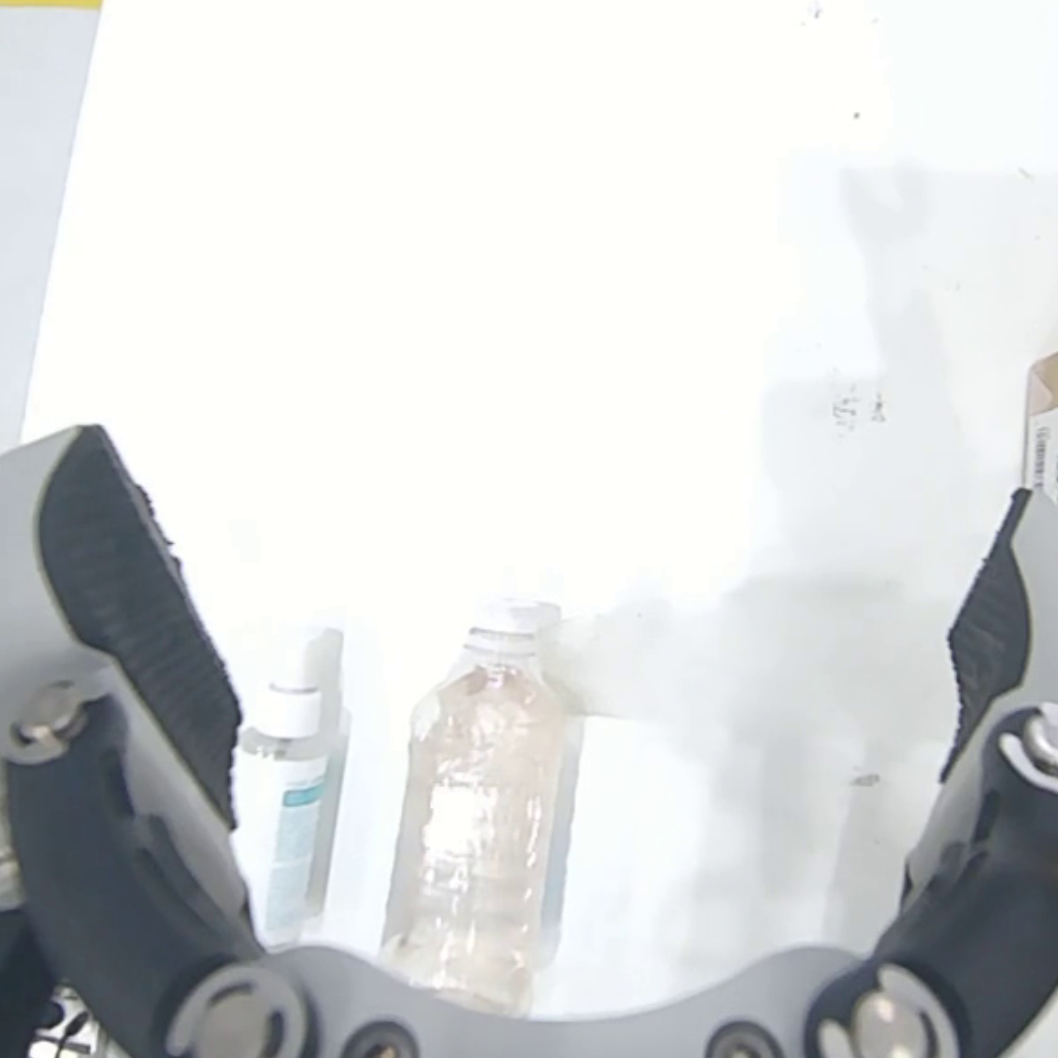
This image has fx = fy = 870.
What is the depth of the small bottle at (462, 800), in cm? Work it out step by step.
Physical span ~ 6.5 cm
Endpoints: (405, 793), (554, 812)
Span in the image = sqrt((554 - 405)**2 + (812 - 793)**2) = 150 px
Distance = focal length * physical span / span in the image = 870 * 6.5 / 150 = 37.7 cm
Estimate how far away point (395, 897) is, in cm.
35.7
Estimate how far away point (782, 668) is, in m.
0.391
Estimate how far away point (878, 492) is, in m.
0.394
